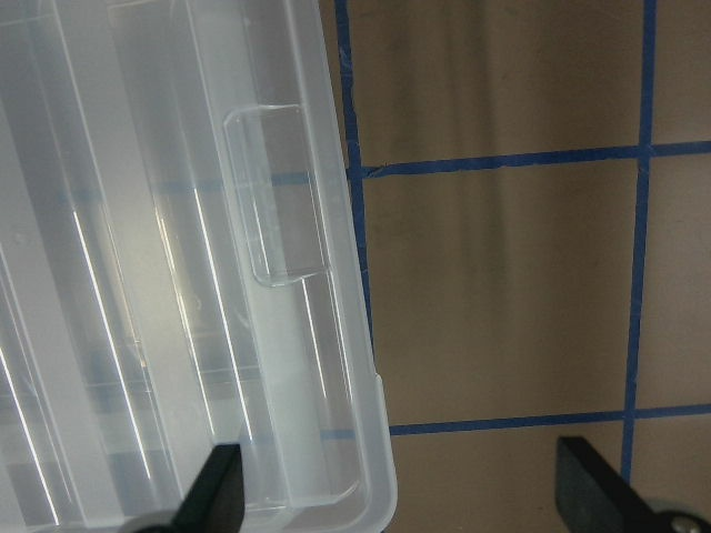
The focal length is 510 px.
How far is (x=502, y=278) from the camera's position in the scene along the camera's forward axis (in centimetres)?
44.6

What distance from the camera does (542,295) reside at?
0.449 m

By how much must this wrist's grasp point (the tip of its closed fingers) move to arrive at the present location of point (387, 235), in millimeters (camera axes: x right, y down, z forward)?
(10, -83, 277)

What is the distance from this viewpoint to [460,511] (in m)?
0.503

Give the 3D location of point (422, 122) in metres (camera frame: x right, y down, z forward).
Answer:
(0.049, -0.113, 0.415)

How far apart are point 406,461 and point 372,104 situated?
0.327 meters

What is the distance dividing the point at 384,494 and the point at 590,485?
0.692 ft

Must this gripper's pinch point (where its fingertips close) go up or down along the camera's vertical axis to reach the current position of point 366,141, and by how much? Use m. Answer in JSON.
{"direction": "up", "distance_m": 0.159}

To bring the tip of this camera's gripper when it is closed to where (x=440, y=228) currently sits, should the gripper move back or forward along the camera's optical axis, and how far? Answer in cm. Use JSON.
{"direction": "forward", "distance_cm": 27.6}

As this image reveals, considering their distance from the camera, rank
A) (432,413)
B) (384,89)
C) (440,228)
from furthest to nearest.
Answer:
(432,413)
(440,228)
(384,89)

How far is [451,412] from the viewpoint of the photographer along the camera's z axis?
0.477 meters

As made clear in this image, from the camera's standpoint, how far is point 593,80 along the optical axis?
407mm

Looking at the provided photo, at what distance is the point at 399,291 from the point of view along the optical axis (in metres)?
0.448

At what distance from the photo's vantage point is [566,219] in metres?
0.433

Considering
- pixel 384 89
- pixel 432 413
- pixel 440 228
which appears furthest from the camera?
pixel 432 413

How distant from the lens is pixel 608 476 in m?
0.122

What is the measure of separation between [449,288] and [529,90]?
0.174m

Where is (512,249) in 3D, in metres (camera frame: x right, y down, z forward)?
(0.129, -0.012, 0.439)

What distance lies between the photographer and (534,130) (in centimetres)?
41.6

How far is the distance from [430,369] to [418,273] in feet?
0.298

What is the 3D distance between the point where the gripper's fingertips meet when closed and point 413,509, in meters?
0.389

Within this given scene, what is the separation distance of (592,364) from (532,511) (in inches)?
6.37

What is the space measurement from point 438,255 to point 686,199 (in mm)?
211

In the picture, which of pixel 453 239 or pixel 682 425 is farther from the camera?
pixel 682 425

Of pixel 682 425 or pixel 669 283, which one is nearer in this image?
pixel 669 283

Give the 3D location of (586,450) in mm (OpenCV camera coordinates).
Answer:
(59, 50, 135)

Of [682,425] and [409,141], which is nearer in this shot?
[409,141]
